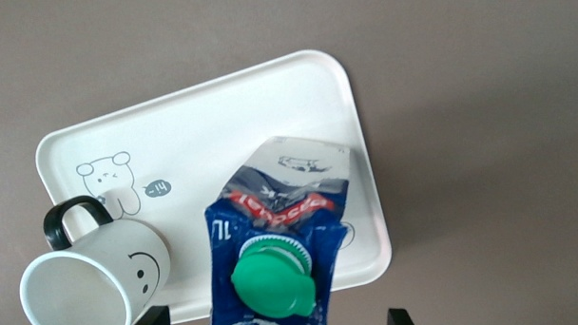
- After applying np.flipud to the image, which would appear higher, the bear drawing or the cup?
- The cup
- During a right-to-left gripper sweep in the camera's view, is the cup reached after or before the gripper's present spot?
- After
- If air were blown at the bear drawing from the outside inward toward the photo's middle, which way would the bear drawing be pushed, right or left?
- Right
